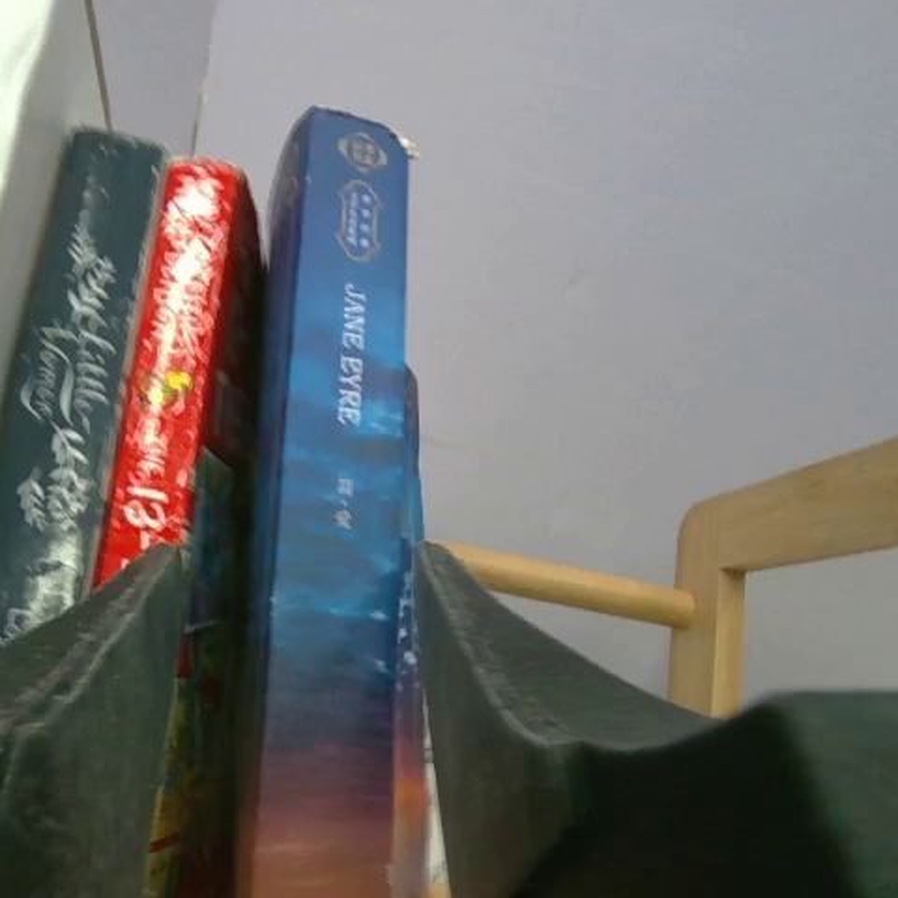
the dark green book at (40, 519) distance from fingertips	5 cm
